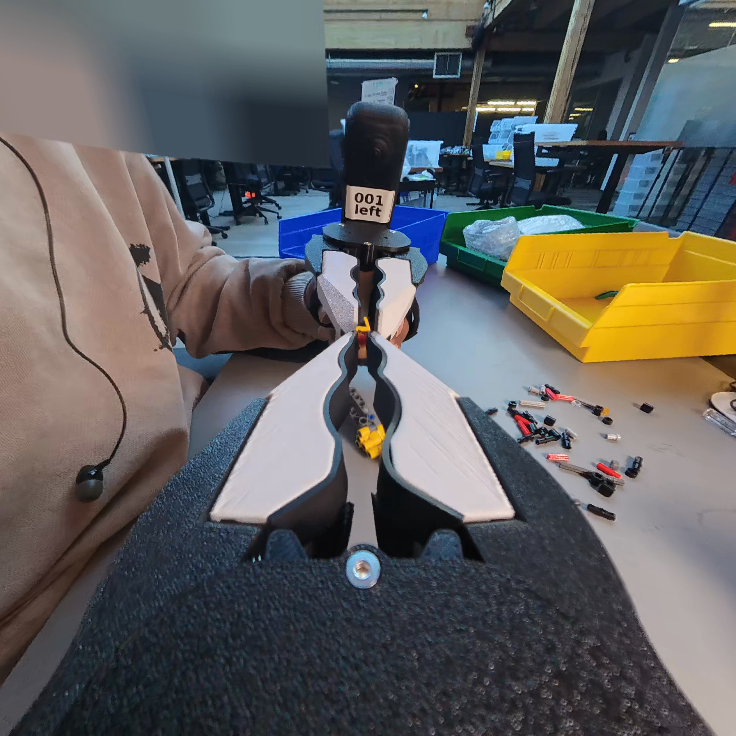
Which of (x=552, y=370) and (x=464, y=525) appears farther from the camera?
(x=552, y=370)

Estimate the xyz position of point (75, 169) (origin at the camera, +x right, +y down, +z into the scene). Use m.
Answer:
(-0.189, -0.128, 0.201)

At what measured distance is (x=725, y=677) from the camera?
6.07 inches

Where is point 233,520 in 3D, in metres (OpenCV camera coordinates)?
(-0.027, 0.030, 0.063)

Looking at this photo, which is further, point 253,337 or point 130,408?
point 253,337

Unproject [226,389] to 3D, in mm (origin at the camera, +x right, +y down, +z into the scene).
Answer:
(-150, 22, 333)

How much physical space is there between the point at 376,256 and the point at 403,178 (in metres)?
2.59

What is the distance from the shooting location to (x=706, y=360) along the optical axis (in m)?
0.38

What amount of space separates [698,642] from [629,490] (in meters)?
0.09

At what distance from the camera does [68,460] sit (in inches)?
6.80

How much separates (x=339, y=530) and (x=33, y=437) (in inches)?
6.88

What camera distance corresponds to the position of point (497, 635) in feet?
0.15

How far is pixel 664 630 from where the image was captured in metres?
0.17

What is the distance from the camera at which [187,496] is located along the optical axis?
6.7 cm

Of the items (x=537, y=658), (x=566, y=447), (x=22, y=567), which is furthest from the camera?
(x=566, y=447)

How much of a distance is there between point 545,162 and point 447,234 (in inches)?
147.04

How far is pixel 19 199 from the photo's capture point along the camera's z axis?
17.0 centimetres

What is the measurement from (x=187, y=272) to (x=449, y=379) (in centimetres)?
32.3

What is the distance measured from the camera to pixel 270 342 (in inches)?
14.61

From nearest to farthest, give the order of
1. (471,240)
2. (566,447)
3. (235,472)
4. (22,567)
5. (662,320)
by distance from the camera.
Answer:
(235,472) < (22,567) < (566,447) < (662,320) < (471,240)

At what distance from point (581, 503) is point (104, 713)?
0.27 metres

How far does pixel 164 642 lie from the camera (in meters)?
0.04

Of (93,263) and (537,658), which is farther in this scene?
(93,263)
